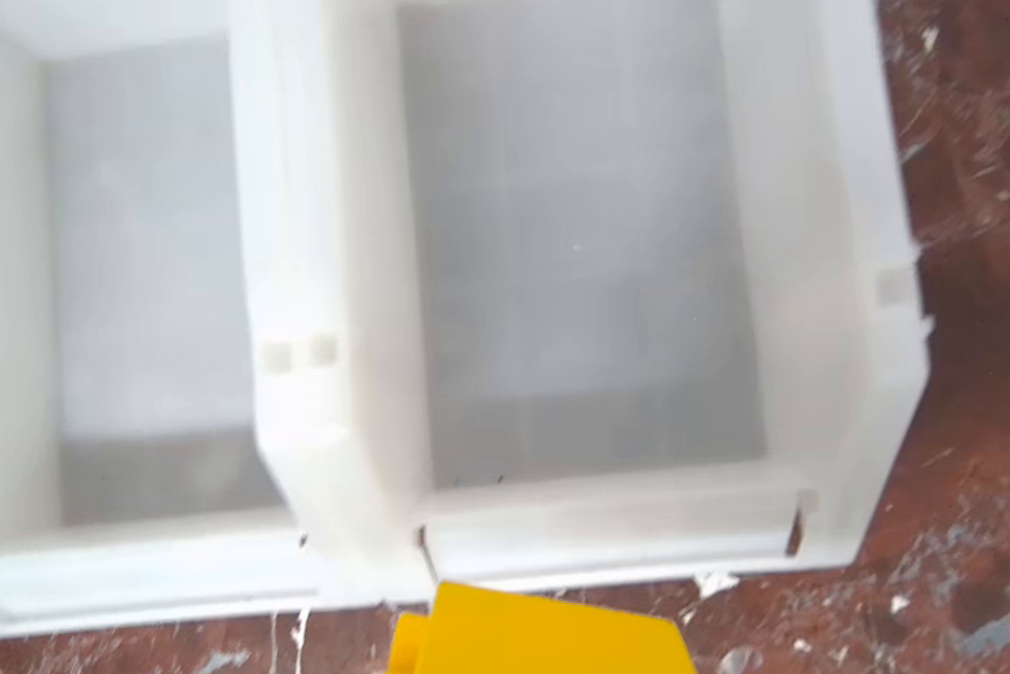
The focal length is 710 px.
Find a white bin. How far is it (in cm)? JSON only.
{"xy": [591, 335], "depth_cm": 21.4}
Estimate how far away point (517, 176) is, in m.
0.219
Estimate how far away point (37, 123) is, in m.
0.236
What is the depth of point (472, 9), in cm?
22.2
